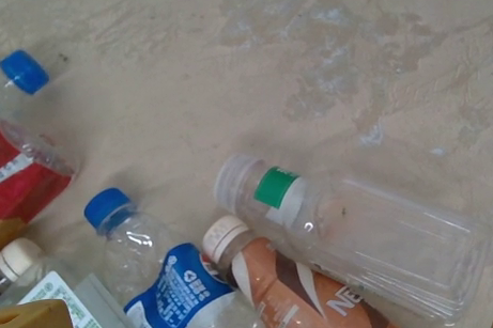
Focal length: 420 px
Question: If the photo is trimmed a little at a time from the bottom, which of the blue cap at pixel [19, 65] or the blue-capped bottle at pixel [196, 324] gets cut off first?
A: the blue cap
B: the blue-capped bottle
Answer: B: the blue-capped bottle

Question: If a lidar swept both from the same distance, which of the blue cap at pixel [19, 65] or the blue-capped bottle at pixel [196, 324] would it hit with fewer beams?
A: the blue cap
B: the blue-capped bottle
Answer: A: the blue cap

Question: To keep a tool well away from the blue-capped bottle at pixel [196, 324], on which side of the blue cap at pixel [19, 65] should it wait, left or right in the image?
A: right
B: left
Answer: B: left

